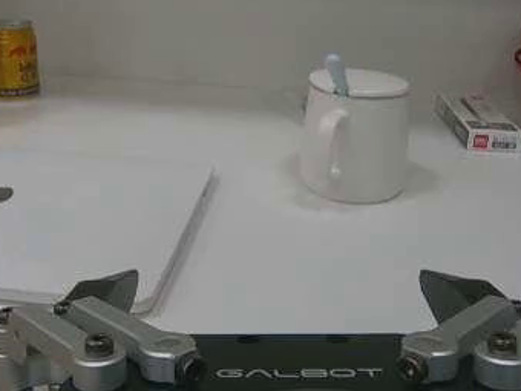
### Please work out how wide the white mug is. Answer in inches. Leave out the unit.
3.4

### I need to know which is nearer the camera, the white mug or the can.
white mug

### What's the distance between the can near (13,59) and the white mug near (354,149) (inches)? Leave out the unit.
17.2

